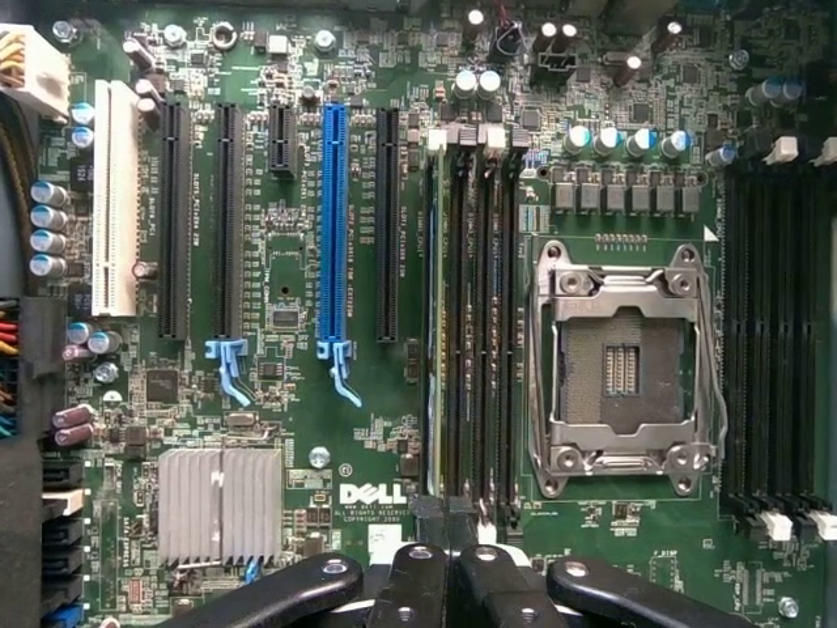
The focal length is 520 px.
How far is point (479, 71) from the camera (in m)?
0.210
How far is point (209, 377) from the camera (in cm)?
20.4
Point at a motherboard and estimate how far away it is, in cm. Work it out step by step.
Position in the image: (495, 254)
Opposite edges: (67, 314), (828, 314)
Apparent span = 828 - 67 = 761 px
Physical span ~ 31.3 cm
Distance = focal length * physical span / apparent span = 520 * 31.3 / 761 = 21.4 cm
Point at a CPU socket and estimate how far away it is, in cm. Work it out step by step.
Position in the image: (620, 356)
Opposite edges: (622, 267), (626, 475)
Apparent span = sqrt((626 - 622)**2 + (475 - 267)**2) = 208 px
Physical span ~ 8.5 cm
Distance = focal length * physical span / apparent span = 520 * 8.5 / 208 = 21.2 cm
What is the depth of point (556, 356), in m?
0.206
